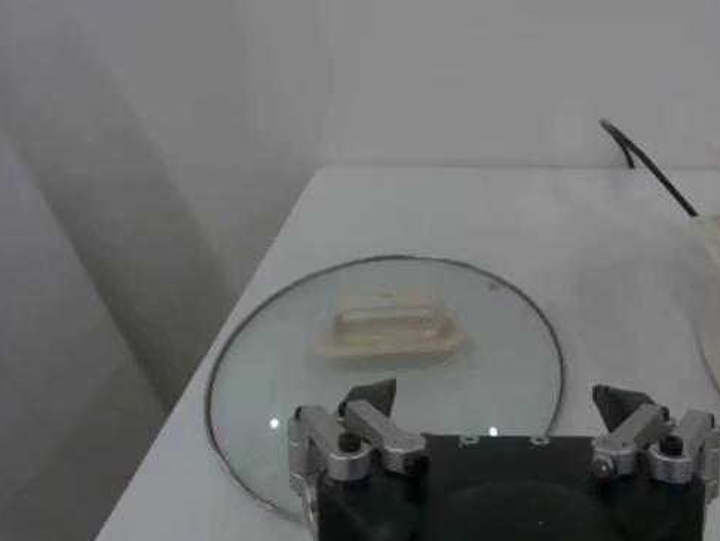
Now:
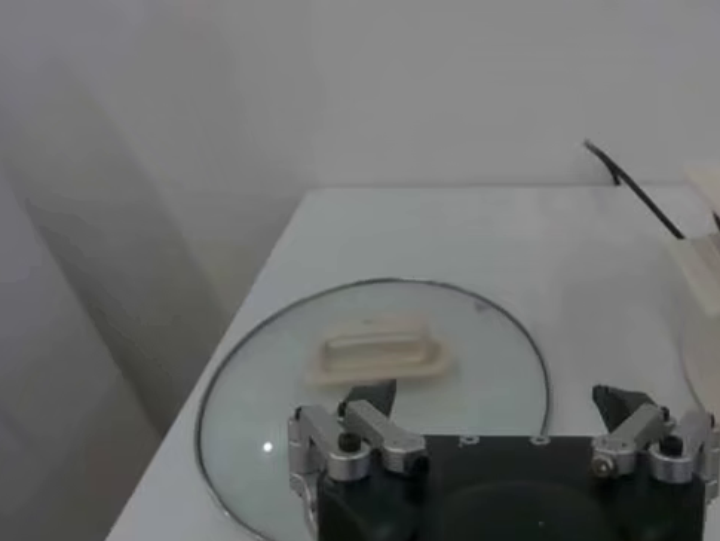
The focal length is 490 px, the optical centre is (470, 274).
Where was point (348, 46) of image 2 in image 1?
[361, 20]
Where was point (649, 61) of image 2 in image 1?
[669, 41]
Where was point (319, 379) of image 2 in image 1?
[331, 353]
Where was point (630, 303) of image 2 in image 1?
[645, 286]
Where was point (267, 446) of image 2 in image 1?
[274, 423]
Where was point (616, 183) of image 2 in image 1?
[631, 165]
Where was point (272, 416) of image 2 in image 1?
[281, 392]
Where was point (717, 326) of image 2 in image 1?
out of view
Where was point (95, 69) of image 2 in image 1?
[105, 39]
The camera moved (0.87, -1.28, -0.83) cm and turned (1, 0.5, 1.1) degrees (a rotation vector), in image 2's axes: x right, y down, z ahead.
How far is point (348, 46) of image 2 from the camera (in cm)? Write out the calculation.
Same point in image 1: (361, 20)
Lens distortion: small
With the camera's turn undone = (361, 20) rotated by (-1, -0.5, -1.1) degrees = (353, 32)
Parallax in y = 32 - 46 = -14 px
Pixels from centre = 32 - 274 = -242 px
Depth = (focal length · move down - pixels from centre · move ahead) / parallax = (490 · (-1.28) - (-242) · (-0.83)) / (-14) = (-627.2 - 200.86) / (-14) = -828.06 / (-14) = 59.1 cm
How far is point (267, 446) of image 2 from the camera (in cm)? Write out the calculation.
Same point in image 1: (274, 423)
Lens distortion: small
With the camera's turn undone = (274, 423) rotated by (-1, -0.5, -1.1) degrees = (271, 437)
Parallax in y = 437 - 446 = -9 px, too small to triangulate
Estimated depth ≈ 35.8 cm
